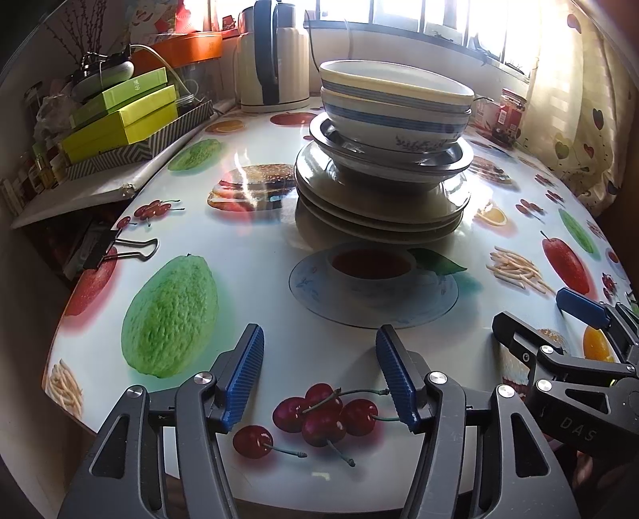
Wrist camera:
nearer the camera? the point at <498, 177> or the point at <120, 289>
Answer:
point at <120, 289>
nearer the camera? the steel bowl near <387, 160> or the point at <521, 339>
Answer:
point at <521, 339>
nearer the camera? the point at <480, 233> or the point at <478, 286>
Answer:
point at <478, 286>
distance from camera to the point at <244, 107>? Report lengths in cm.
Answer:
39.9
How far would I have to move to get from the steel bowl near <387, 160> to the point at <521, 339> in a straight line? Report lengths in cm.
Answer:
13.1
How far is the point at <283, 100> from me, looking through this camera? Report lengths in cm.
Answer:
37.7
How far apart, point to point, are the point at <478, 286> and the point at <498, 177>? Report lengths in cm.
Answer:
22.7
